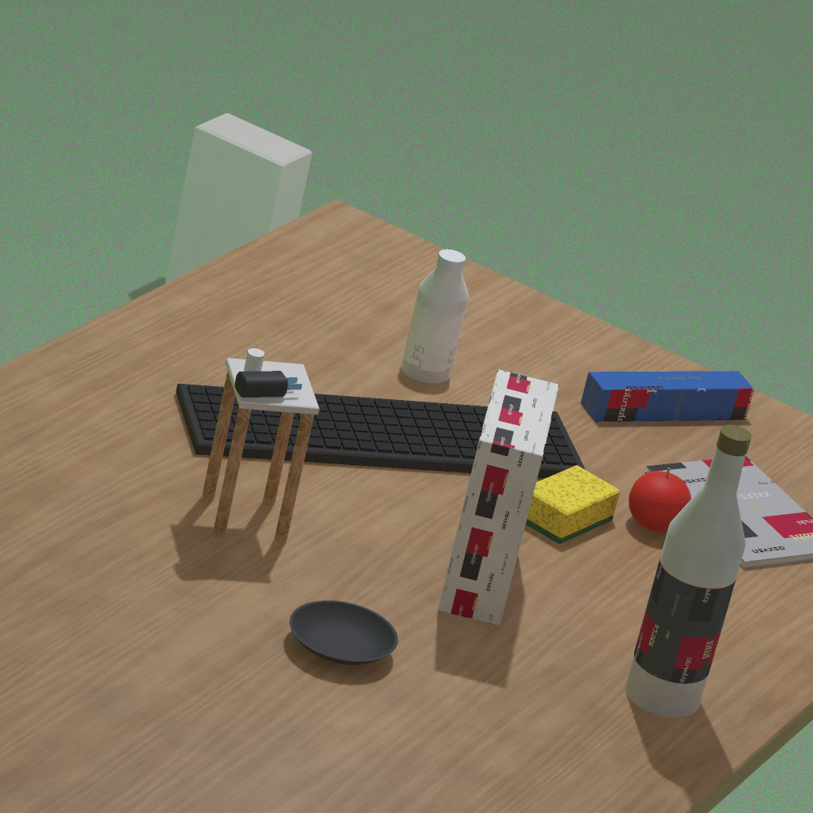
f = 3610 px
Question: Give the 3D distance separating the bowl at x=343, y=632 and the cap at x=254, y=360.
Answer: 0.29 m

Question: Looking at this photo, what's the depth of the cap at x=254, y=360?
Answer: 3.61 m

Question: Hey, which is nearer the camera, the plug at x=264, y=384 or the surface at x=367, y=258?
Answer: The plug at x=264, y=384

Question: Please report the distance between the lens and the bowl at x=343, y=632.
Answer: 3.54 m

